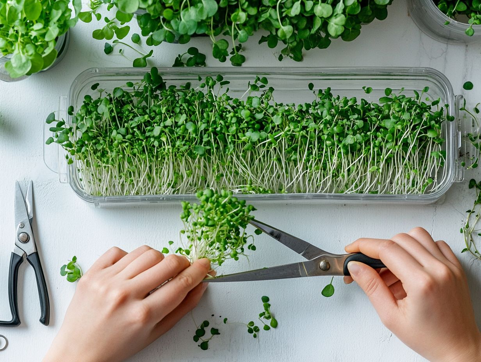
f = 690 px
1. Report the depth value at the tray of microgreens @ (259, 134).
Depth: 669 millimetres.
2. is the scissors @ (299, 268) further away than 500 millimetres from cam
yes
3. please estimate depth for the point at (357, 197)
The point at (357, 197) sits about 684 millimetres away.
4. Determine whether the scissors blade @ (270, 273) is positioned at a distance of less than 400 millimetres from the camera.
no
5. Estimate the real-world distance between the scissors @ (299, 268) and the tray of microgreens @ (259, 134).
About 135 millimetres, straight-line.
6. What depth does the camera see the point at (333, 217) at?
713 millimetres, roughly.
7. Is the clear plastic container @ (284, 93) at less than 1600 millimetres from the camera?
yes
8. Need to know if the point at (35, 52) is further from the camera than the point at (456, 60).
no
